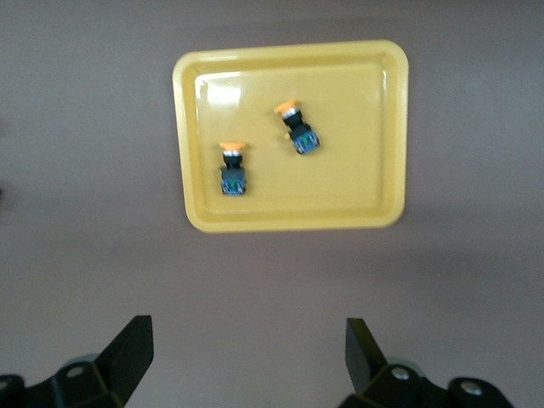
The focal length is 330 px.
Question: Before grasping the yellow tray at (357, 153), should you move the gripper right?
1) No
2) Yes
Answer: 2

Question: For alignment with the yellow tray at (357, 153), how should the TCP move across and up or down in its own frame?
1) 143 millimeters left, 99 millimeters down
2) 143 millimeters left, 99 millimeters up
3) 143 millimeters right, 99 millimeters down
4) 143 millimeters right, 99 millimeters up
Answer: 4

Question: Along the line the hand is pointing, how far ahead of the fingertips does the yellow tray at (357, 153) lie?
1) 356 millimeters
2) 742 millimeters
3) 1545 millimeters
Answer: 1

